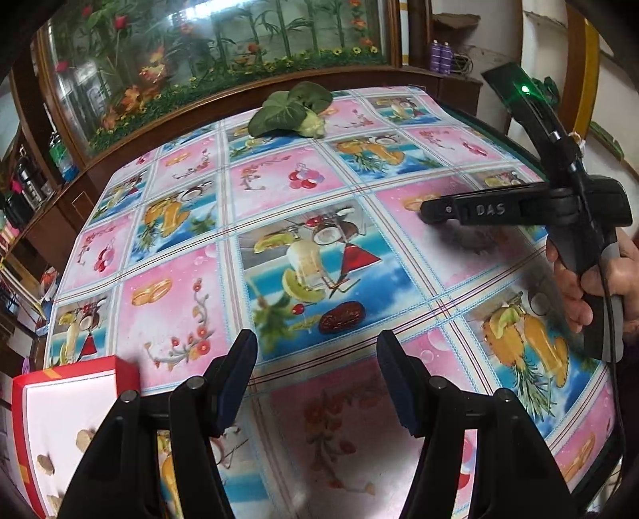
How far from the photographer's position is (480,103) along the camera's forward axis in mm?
1072

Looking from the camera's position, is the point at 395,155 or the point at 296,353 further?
the point at 395,155

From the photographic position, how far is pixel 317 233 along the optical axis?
218 mm

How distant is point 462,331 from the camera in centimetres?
15.0

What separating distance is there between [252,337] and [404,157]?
29.4 cm

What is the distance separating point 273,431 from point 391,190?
0.801ft

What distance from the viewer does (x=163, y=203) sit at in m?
0.292

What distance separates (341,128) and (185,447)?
1.420ft

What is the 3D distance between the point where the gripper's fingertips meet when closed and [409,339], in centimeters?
6.8

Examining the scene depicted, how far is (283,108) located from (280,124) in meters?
0.027

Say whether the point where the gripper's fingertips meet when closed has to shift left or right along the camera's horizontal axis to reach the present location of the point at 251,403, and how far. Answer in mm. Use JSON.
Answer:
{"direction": "left", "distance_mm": 42}

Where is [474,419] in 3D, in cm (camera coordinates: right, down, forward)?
(5.4, 5.1, 6.0)

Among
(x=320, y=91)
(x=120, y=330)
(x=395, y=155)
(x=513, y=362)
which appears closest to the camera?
(x=513, y=362)

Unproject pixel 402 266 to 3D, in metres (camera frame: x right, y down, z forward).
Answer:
(0.068, -0.002, 0.188)

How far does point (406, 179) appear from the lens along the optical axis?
0.845ft

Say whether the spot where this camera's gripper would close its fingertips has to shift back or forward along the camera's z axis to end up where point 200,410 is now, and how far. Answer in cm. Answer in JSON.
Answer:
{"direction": "back", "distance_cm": 6.6}

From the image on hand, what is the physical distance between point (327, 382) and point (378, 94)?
54.2 centimetres

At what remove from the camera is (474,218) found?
0.136 meters

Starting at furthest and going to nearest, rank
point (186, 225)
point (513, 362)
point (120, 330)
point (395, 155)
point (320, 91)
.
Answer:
point (320, 91), point (395, 155), point (186, 225), point (120, 330), point (513, 362)

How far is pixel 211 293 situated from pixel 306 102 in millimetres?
329

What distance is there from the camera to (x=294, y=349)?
159 millimetres

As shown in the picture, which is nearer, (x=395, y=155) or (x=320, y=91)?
(x=395, y=155)

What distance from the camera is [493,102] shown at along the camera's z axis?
0.971 meters

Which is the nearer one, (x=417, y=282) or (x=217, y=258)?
(x=417, y=282)

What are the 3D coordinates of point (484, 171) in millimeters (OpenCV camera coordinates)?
(234, -138, 266)

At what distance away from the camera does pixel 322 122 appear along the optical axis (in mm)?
322

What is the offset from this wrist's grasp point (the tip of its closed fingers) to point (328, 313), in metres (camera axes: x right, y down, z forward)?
(0.008, -0.004, 0.038)
